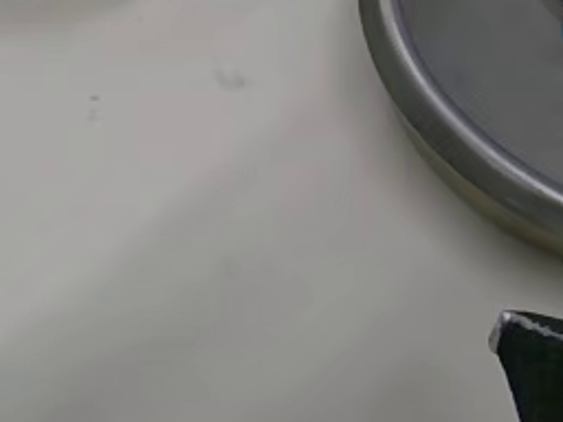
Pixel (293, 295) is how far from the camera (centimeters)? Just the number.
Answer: 15.5
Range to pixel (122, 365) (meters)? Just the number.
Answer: 0.148
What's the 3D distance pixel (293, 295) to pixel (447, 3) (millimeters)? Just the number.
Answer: 66
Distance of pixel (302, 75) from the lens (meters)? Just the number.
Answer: 0.175
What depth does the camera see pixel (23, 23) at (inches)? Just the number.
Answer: 7.0
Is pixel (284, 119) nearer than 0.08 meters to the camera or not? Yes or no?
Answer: no
